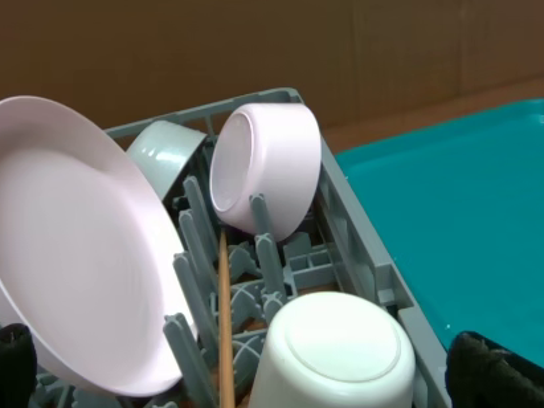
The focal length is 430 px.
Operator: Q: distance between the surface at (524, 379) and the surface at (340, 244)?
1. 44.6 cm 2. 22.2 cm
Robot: 2.
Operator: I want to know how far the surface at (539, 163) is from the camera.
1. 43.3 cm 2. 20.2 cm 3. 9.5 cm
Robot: 1.
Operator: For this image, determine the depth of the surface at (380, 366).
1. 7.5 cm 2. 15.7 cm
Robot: 2.
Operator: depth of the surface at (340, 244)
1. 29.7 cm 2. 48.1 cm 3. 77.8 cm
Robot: 1.
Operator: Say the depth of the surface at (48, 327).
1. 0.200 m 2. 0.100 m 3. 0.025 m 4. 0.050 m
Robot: 1.
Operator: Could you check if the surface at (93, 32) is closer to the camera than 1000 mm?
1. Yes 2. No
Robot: 1.
